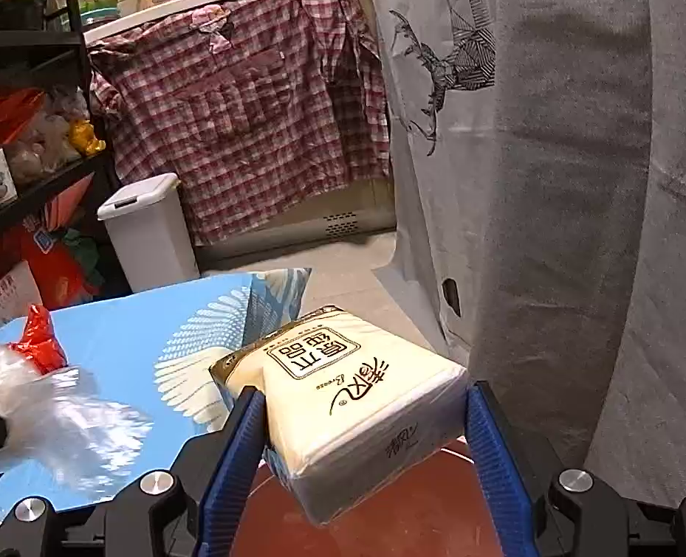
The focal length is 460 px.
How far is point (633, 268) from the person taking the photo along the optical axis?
23.3 centimetres

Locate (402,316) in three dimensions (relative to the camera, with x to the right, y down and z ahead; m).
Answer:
(0.130, 0.084, 0.994)

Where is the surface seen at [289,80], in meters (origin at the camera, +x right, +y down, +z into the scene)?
(-0.147, -0.536, 1.140)

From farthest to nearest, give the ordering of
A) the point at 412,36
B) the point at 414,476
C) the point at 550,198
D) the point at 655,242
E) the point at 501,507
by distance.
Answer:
the point at 412,36 > the point at 414,476 > the point at 550,198 > the point at 655,242 > the point at 501,507

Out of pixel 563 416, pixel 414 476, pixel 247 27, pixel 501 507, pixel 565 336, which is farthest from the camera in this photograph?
pixel 247 27

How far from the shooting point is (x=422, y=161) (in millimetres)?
569

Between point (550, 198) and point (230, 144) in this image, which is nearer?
point (550, 198)

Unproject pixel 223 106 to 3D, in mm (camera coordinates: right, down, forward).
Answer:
(-331, -472, 1157)

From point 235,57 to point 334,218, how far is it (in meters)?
0.570

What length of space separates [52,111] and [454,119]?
1.175 m

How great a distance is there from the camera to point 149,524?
0.065 m

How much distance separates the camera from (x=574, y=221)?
0.835 feet

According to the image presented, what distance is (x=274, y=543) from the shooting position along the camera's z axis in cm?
34.9

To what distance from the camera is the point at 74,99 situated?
3.500ft

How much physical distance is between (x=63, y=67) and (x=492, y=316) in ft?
4.421

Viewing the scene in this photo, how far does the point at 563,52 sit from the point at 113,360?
50.5 cm

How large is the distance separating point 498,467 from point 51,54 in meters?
1.455

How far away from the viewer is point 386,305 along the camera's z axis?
1058 mm

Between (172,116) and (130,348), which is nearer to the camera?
(130,348)

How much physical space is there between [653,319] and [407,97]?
1.362 ft

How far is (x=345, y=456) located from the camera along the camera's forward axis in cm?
10.0

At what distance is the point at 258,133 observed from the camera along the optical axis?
1.202m

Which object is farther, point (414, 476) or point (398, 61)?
point (398, 61)
